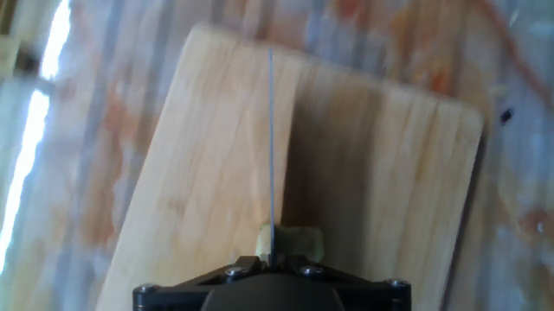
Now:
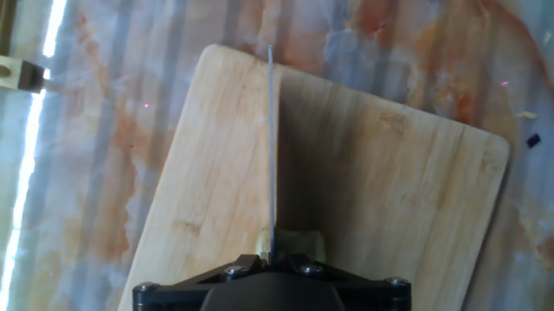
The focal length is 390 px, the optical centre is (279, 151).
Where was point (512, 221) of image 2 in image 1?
[492, 194]
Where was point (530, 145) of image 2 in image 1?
[503, 120]
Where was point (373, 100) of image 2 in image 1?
[351, 80]
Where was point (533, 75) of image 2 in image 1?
[503, 54]
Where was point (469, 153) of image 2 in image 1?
[444, 126]
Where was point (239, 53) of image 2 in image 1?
[222, 36]
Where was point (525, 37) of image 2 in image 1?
[493, 19]
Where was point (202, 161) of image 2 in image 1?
[187, 139]
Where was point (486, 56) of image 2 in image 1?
[458, 38]
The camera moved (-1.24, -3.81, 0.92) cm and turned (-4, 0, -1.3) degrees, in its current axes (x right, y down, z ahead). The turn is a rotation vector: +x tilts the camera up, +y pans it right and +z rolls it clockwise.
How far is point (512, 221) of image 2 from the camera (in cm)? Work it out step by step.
In image 1: (492, 194)
Lens distortion: small
Corrected for the turn = (492, 194) rotated by (4, 0, 1.3) degrees = (490, 171)
Parallax in y = 171 - 221 = -50 px
Pixels from centre = 171 - 151 = 20 px
Depth = (focal length * move down - pixels from centre * move ahead) / parallax = (390 * (-3.81) - 20 * 0.92) / (-50) = (-1485.9 - 18.4) / (-50) = -1504.3 / (-50) = 30.1 cm
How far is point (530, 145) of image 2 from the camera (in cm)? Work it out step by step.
In image 1: (503, 120)
Lens distortion: small
Corrected for the turn = (503, 120) rotated by (4, 0, 1.3) degrees = (506, 98)
Parallax in y = 98 - 145 = -47 px
Pixels from centre = 98 - 151 = -53 px
Depth = (focal length * move down - pixels from centre * move ahead) / parallax = (390 * (-3.81) - (-53) * 0.92) / (-47) = (-1485.9 - (-48.76)) / (-47) = -1437.14 / (-47) = 30.6 cm
